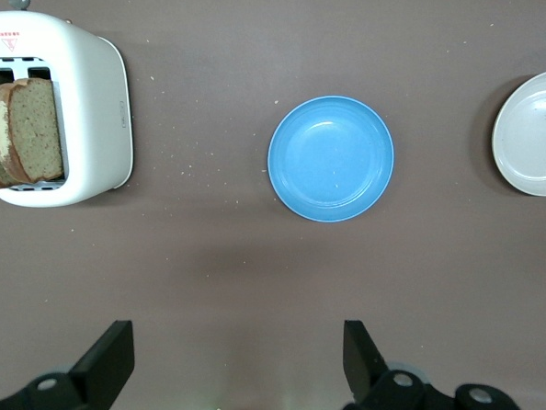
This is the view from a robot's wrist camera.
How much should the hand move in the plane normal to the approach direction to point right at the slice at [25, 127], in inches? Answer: 9.0 in to the left / 4.4 in up
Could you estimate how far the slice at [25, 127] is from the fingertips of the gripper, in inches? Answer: 12.8 in
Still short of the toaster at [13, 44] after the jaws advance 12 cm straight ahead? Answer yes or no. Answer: yes
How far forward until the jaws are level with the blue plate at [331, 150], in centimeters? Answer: 41.8 cm
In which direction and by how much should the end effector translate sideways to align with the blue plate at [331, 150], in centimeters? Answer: 12.0 cm to the right
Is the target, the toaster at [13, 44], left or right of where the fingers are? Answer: left
